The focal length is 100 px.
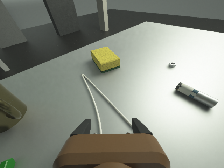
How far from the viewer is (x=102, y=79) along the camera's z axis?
25.5cm

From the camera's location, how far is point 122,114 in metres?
0.18

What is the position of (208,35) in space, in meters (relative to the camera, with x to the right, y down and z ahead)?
(0.402, -0.201, 0.409)

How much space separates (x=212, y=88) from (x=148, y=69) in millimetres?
141

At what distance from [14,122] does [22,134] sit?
0.105 ft

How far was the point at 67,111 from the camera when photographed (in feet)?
0.63

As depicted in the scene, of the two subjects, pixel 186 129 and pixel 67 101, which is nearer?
pixel 186 129

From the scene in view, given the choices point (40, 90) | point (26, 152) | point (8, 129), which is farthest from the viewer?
point (40, 90)

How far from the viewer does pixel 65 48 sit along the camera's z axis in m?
1.98

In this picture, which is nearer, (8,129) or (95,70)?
(8,129)

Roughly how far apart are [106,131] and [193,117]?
151 millimetres

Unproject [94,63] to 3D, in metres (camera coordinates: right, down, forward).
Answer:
(-0.057, -0.065, 0.310)

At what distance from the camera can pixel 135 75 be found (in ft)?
0.85

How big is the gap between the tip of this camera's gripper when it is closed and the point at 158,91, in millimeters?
128

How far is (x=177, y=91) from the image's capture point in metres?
0.21

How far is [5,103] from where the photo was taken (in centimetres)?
13.2

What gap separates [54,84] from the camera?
252mm

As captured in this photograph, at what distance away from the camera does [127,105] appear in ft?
0.64

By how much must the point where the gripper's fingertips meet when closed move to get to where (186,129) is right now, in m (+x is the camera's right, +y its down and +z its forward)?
(0.121, 0.014, 0.007)

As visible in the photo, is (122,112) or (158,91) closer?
(122,112)

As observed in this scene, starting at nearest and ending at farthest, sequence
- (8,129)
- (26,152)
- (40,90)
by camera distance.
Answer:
(26,152) < (8,129) < (40,90)

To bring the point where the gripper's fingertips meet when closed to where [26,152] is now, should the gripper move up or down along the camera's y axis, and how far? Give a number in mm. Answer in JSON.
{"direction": "down", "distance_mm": 44}

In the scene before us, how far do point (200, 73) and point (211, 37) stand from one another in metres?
0.28

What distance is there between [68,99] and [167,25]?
62.7 centimetres

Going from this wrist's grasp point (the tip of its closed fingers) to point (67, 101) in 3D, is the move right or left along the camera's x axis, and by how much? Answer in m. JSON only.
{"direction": "left", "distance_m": 0.095}

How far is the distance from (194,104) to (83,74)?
25.5 centimetres

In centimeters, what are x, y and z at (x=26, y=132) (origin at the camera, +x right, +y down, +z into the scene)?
(-14.7, 8.3, 16.9)
